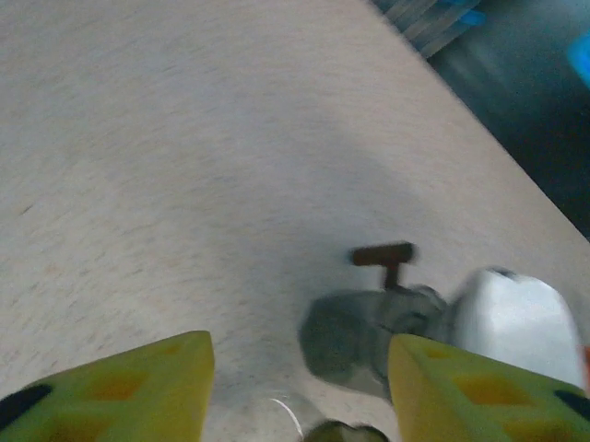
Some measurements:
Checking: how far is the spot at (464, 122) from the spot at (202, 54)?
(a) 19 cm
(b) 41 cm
b
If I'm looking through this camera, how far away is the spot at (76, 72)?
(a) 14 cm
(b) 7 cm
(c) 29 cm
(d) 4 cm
c
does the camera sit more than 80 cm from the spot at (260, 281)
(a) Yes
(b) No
b
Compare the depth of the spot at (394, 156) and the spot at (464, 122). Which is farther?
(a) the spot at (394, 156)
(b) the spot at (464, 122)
b
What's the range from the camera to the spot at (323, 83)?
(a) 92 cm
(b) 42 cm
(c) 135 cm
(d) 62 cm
b
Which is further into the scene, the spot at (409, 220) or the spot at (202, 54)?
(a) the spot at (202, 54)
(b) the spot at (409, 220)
b
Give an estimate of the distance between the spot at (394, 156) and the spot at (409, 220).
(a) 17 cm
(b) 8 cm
b
